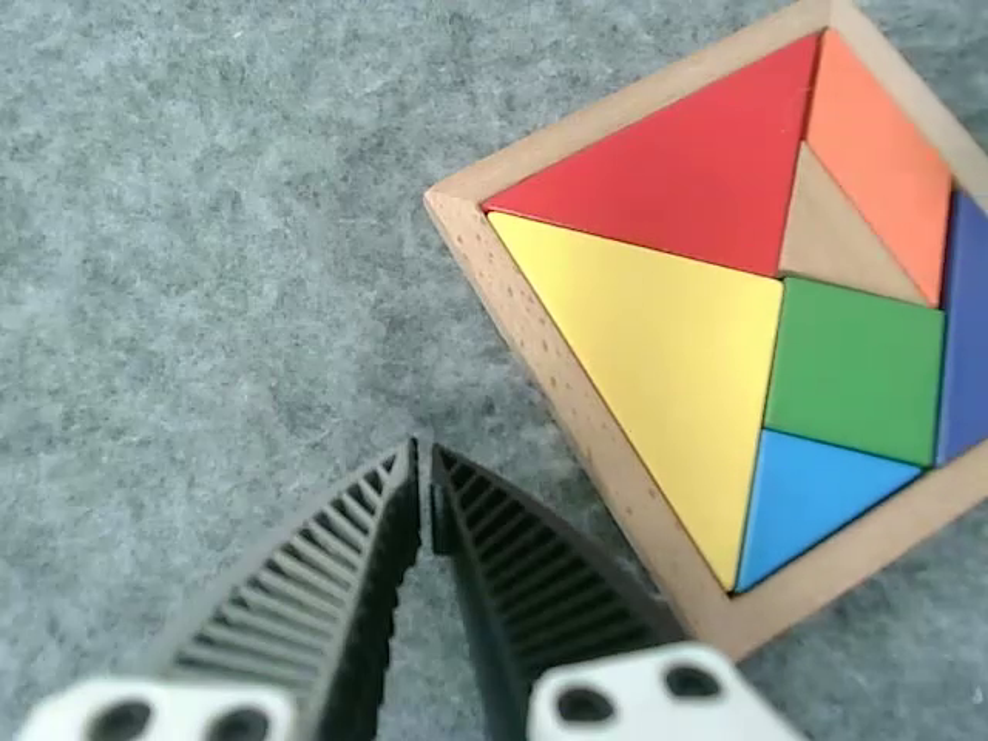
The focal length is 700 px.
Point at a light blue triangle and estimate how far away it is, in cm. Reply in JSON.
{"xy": [811, 487], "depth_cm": 14.4}
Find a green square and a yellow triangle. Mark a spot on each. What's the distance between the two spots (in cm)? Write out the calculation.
Green square: pixel (856, 371), depth ≈ 15.0 cm
Yellow triangle: pixel (670, 332), depth ≈ 15.3 cm
Difference in the image plane ≈ 4.0 cm
Depth difference = 15.3 - 15.0 = 0.3 cm
Total distance = sqrt(difference in the image plane^2 + depth difference^2) = sqrt(4.0^2 + 0.3^2) = 4.0 cm
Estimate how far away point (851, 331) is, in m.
0.153
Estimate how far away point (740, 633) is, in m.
0.138
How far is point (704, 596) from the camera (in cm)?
13.9
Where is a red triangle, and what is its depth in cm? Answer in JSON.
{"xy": [690, 181], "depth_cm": 16.4}
